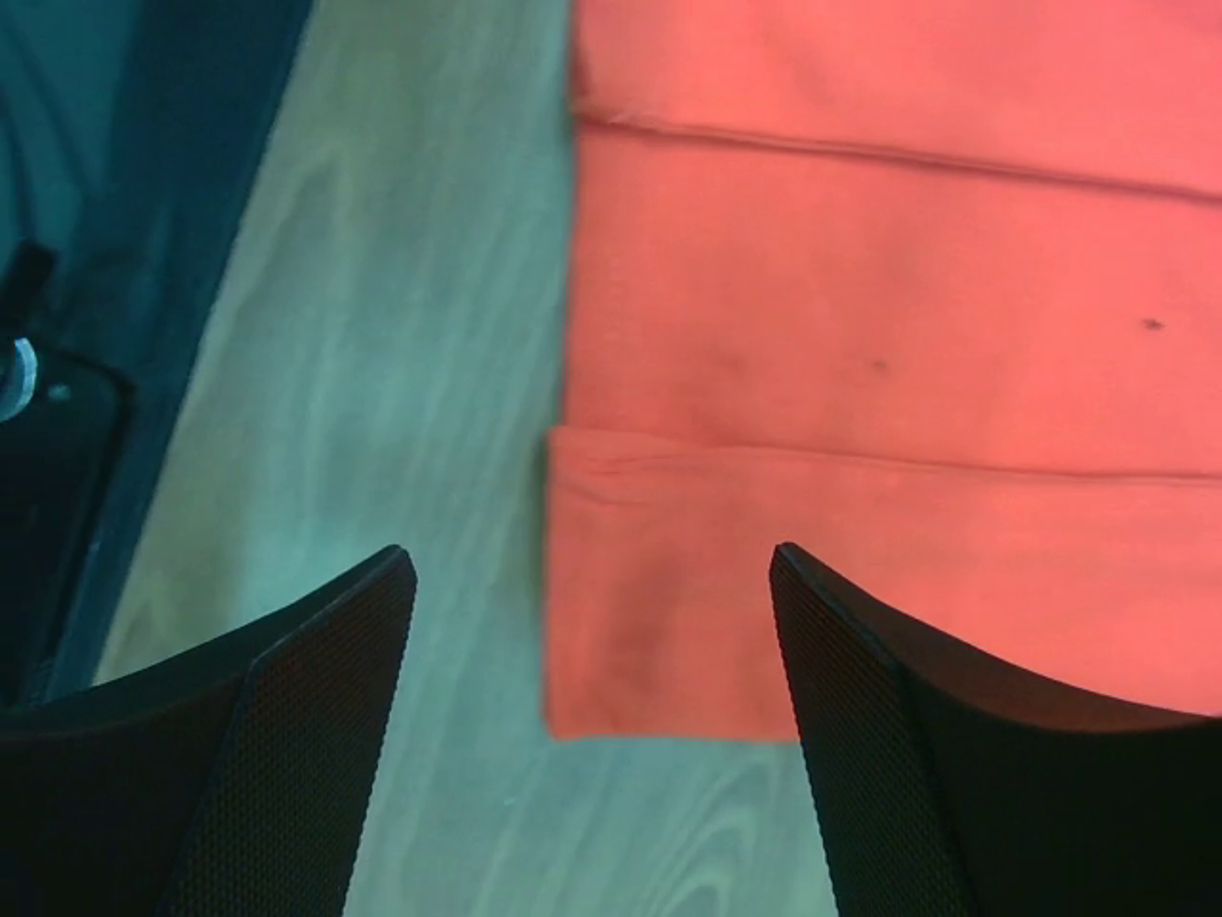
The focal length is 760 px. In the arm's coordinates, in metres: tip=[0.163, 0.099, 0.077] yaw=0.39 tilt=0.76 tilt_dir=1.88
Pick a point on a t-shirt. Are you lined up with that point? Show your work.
T-shirt: at (860, 384)
Going straight down, the gripper lands at: (580, 508)
Offset right in the picture ~ 0.079 m
Offset up in the picture ~ 0.032 m
Picture right, in the arm's axes = (cos(yaw), sin(yaw)) = (cos(0.39), sin(0.39)) = (0.925, 0.380)
Picture up, in the arm's axes = (-sin(yaw), cos(yaw)) = (-0.380, 0.925)
Move = offset right * picture right + offset up * picture up = 0.079 * (0.925, 0.380) + 0.032 * (-0.380, 0.925) = (0.061, 0.060) m
New position = tip + move = (0.163, 0.099) + (0.061, 0.060) = (0.224, 0.159) m
Distance to move = sqrt(0.061**2 + 0.060**2) = 0.086 m
Lined up (within 0.02 m)? 0.086 >= 0.02, so no
